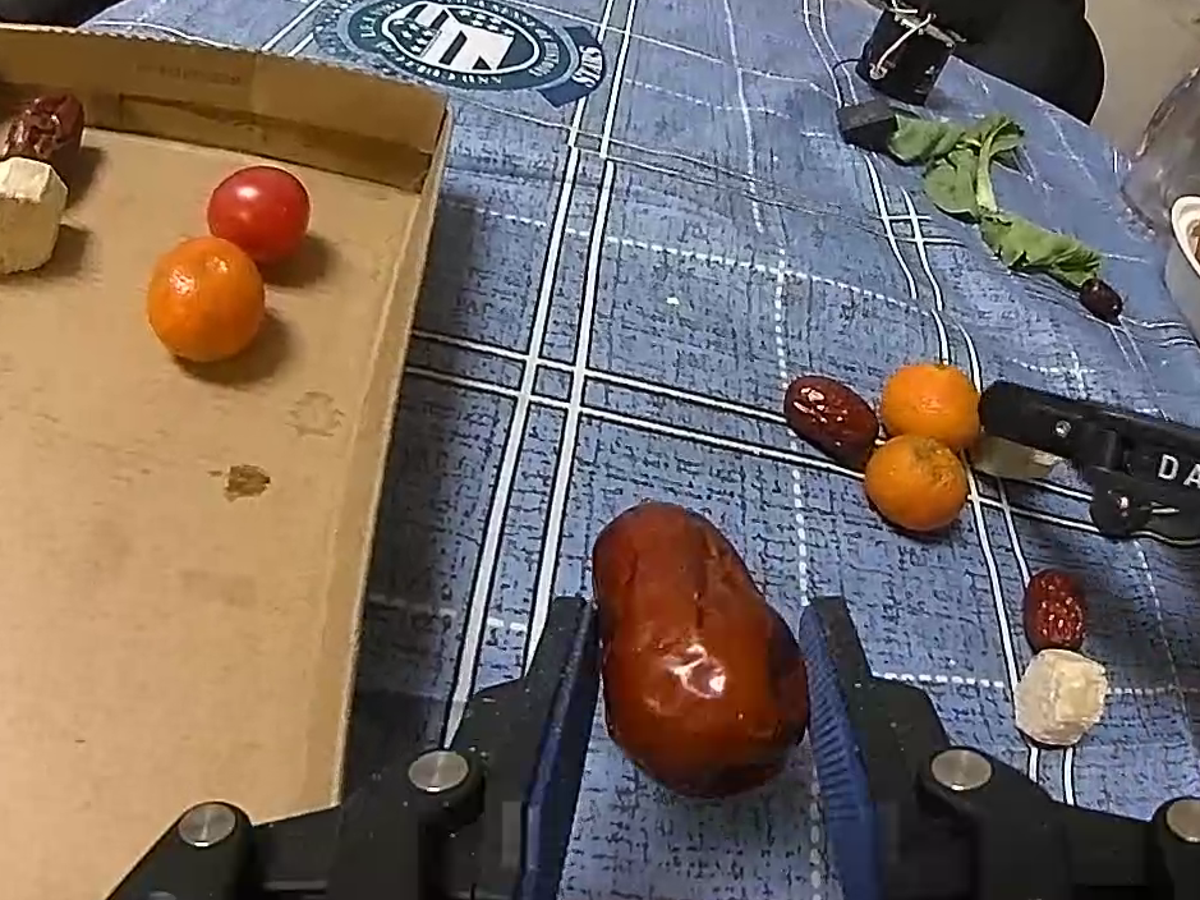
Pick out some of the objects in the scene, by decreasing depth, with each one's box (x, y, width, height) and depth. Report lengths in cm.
black cup: [856, 5, 96, 101]; 49.2 cm
green leafy vegetable: [888, 114, 214, 176]; 45.0 cm
red tomato: [207, 166, 104, 99]; 19.4 cm

